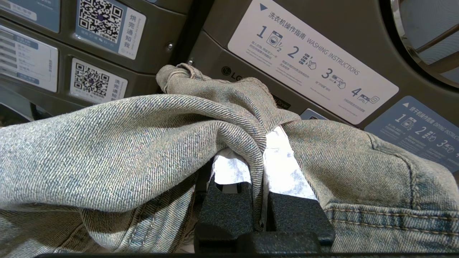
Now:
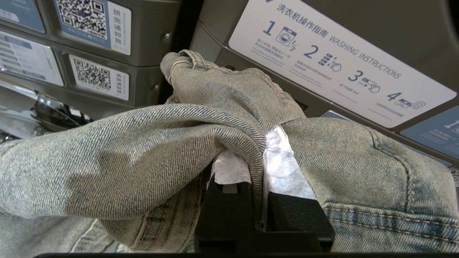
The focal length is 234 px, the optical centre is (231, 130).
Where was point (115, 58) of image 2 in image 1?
[119, 62]
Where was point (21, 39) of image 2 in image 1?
[30, 39]
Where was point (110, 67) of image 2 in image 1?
[111, 72]
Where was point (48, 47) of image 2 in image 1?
[56, 48]
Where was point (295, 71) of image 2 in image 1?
[280, 70]
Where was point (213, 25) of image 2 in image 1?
[215, 31]
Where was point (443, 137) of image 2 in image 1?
[395, 132]
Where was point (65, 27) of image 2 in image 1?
[79, 29]
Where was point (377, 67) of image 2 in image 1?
[342, 65]
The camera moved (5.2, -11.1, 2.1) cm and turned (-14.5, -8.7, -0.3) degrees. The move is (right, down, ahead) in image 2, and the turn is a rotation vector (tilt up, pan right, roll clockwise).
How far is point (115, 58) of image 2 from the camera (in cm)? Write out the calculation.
Match in image 1: (119, 62)
Lens distortion: small
Without the rotation = (119, 62) rotated by (14.5, 8.7, 0.3) degrees = (151, -3)
Disparity in y = -3 - 58 = -61 px
Pixels from centre = -3 - 130 = -133 px
Depth = (focal length · move down - pixels from centre · move ahead) / disparity = (234 · (-11.1) - (-133) · 2.1) / (-61) = (-2597.4 - (-279.3)) / (-61) = -2318.1 / (-61) = 38.0 cm
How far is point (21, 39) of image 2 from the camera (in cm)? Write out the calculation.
Match in image 1: (30, 39)
Lens distortion: small
Without the rotation = (30, 39) rotated by (14.5, 8.7, 0.3) degrees = (64, -23)
Disparity in y = -23 - 39 = -62 px
Pixels from centre = -23 - 130 = -153 px
Depth = (focal length · move down - pixels from centre · move ahead) / disparity = (234 · (-11.1) - (-153) · 2.1) / (-62) = (-2597.4 - (-321.3)) / (-62) = -2276.1 / (-62) = 36.7 cm
